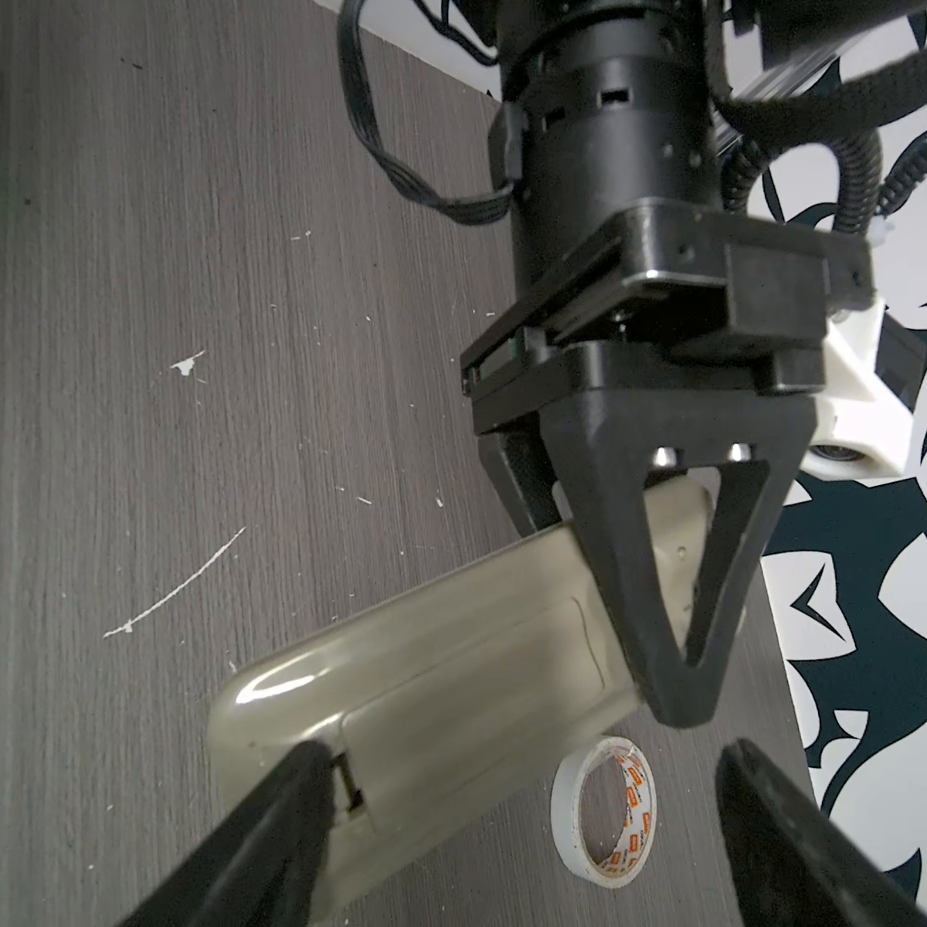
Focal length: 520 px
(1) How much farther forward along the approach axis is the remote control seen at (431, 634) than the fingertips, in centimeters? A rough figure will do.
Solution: The remote control seen at (431, 634) is 2 centimeters ahead.
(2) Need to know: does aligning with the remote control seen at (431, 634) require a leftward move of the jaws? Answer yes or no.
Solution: yes
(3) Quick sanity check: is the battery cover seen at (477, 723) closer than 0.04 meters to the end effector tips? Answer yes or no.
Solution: yes
